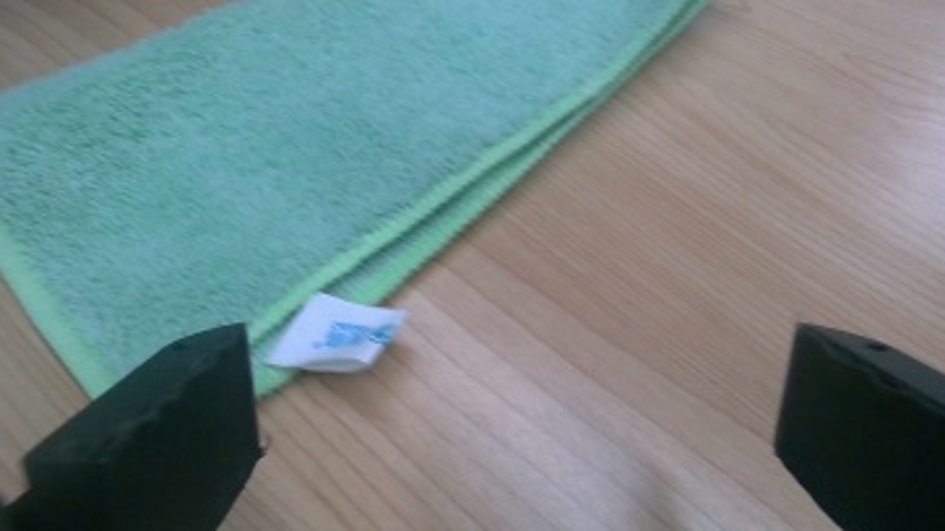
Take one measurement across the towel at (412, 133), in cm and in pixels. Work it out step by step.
Actual span ~ 22.2 cm
Endpoints: (11, 288), (673, 34)
Span in pixels = sqrt((673 - 11)**2 + (288 - 34)**2) = 709 px
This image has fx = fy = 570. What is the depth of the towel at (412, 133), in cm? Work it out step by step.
Depth = focal length * actual span / span in pixels = 570 * 22.2 / 709 = 17.8 cm
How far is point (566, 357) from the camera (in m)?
0.145
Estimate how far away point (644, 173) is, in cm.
17.5
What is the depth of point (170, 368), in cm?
7.2
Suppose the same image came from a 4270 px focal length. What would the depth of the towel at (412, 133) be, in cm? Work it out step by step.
Depth = focal length * actual span / span in pixels = 4270 * 22.2 / 709 = 133.7 cm
